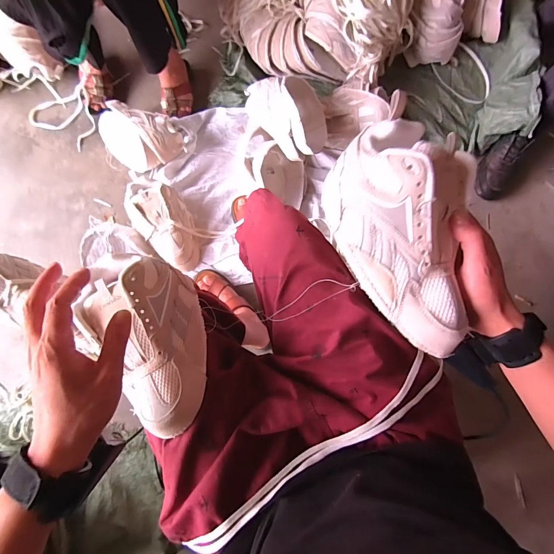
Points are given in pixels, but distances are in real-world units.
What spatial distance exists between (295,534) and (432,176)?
0.370 meters

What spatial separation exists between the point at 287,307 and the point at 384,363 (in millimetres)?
140

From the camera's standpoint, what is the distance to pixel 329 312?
0.375 meters

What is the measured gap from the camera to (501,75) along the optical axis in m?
0.960

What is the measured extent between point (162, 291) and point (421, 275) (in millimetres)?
299

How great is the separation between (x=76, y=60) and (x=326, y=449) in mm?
891

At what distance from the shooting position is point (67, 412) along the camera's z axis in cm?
25.0

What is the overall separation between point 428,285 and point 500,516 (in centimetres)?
91.3

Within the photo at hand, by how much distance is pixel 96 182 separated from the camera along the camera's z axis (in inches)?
36.03

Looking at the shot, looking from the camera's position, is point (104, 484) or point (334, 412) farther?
point (104, 484)

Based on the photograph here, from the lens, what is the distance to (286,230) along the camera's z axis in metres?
0.385

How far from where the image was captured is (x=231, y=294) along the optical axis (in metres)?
0.807

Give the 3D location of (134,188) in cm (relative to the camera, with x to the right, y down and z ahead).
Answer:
(-37.2, -23.0, 80.6)

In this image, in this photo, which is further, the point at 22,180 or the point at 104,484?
the point at 22,180

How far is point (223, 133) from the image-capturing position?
0.924 metres

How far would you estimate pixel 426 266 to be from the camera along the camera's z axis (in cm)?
29.2

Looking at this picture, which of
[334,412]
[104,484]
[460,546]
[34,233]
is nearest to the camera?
[460,546]

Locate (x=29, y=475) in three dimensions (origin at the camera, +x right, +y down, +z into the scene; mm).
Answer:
(-185, 149, 232)

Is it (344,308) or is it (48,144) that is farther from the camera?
(48,144)

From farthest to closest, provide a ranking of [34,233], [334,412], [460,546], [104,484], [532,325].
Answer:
[34,233], [104,484], [334,412], [532,325], [460,546]

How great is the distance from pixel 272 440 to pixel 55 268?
32.4 cm

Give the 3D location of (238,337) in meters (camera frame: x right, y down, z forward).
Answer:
(-0.069, 0.107, 0.548)

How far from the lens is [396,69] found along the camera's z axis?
97.6cm
